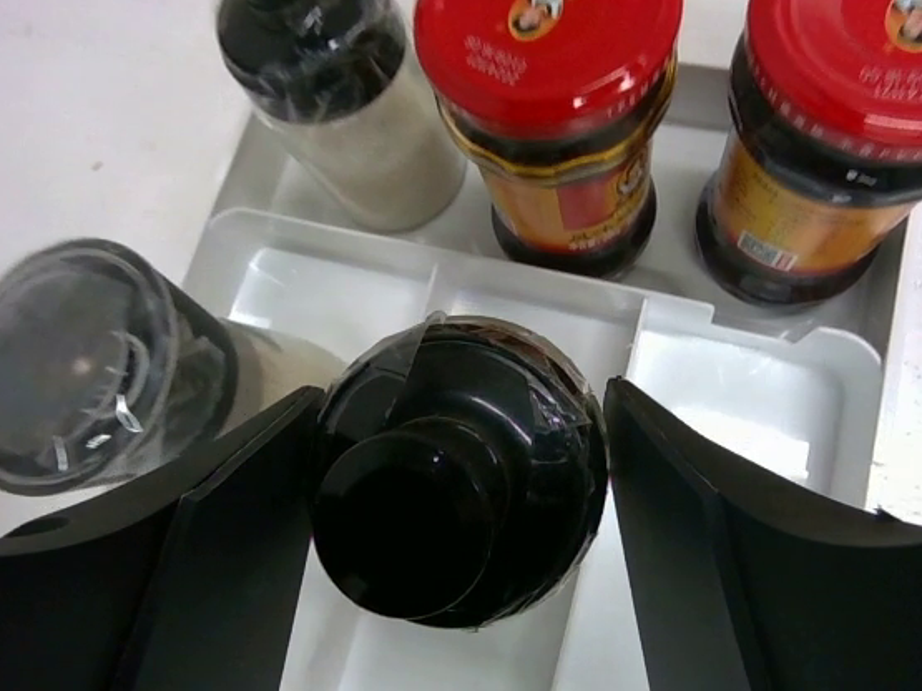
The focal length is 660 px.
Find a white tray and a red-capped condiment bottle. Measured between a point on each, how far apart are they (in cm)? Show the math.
White tray: pixel (786, 387), depth ~ 24.6 cm
Red-capped condiment bottle: pixel (549, 9), depth ~ 15.4 cm
Difference in the image plane ~ 14.0 cm
Depth difference = 24.6 - 15.4 = 9.2 cm
Distance = sqrt(difference in the image plane**2 + depth difference**2) = sqrt(14.0**2 + 9.2**2) = 16.8 cm
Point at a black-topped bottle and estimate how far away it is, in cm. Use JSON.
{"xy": [309, 25], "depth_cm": 19.4}
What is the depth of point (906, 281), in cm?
21.2
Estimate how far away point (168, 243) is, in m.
0.319
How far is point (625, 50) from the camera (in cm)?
14.9
